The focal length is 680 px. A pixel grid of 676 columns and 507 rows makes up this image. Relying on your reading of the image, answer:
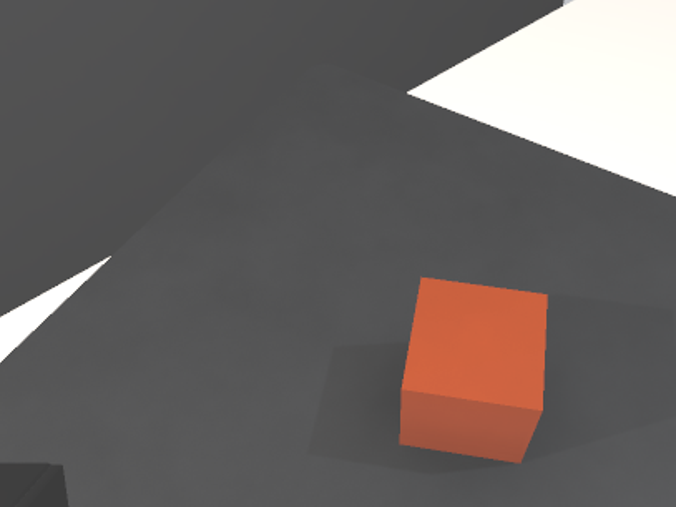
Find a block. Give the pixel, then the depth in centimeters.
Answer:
(474, 369), 25.1 centimeters

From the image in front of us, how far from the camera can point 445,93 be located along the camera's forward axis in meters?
0.427

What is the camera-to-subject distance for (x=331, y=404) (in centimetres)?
30.2

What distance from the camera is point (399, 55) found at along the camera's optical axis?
0.931 m

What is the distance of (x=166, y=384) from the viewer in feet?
1.028

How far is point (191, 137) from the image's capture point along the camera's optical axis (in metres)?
0.797

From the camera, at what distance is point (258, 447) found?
0.292 meters

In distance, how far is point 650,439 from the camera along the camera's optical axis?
0.923 feet

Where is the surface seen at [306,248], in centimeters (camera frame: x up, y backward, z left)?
(0.2, -35.7, 1.6)

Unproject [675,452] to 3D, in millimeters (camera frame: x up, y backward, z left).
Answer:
(-85, -277, -143)

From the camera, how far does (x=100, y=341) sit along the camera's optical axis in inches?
12.99
